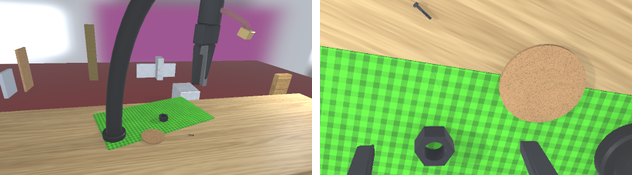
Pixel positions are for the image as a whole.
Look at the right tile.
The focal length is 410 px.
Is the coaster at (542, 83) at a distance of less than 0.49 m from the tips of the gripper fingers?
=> Yes.
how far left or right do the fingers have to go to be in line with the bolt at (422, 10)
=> For the fingers to line up with the bolt at (422, 10), the hand should shift 0.009 m to the left.
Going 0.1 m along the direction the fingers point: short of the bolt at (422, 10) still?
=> Yes.
